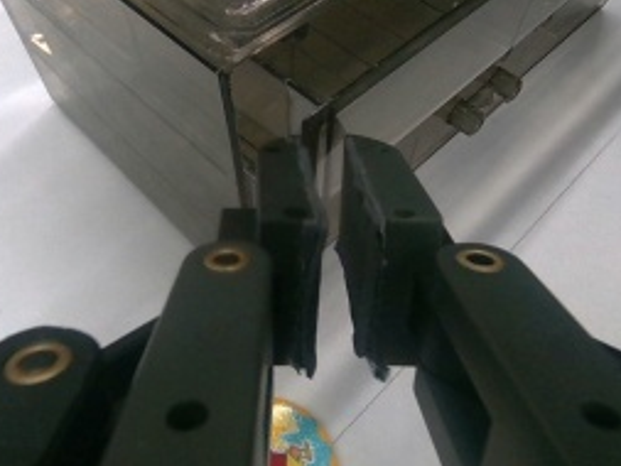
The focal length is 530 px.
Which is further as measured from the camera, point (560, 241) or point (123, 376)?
point (560, 241)

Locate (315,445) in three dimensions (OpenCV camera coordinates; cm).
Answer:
(0.1, 6.1, 15.2)

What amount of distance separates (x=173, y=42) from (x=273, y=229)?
0.043m

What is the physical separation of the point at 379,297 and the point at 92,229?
0.141 metres

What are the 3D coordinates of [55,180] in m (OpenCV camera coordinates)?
(-0.101, -0.021, 0.204)

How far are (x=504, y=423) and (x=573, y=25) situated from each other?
24.6 cm

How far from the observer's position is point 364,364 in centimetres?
17.1

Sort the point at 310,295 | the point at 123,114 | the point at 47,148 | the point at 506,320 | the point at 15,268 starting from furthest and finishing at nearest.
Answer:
the point at 47,148
the point at 15,268
the point at 123,114
the point at 310,295
the point at 506,320

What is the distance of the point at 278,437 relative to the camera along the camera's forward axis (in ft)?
0.499

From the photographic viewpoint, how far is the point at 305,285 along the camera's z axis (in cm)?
8.6

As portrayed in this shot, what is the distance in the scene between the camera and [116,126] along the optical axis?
0.168 m

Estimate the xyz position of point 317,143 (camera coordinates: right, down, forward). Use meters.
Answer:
(0.001, -0.019, 0.110)

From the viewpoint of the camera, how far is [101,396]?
0.065 m

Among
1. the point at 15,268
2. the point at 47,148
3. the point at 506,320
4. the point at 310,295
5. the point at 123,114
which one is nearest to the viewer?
the point at 506,320

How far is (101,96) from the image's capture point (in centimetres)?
16.0

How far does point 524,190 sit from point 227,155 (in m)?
0.141

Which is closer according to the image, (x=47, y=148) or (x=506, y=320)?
(x=506, y=320)

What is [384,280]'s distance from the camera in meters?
0.086

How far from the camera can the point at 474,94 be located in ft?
0.665

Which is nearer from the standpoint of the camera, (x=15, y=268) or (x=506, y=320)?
(x=506, y=320)

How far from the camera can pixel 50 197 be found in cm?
20.0

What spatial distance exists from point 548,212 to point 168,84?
153 millimetres

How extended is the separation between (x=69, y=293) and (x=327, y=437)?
10.0cm
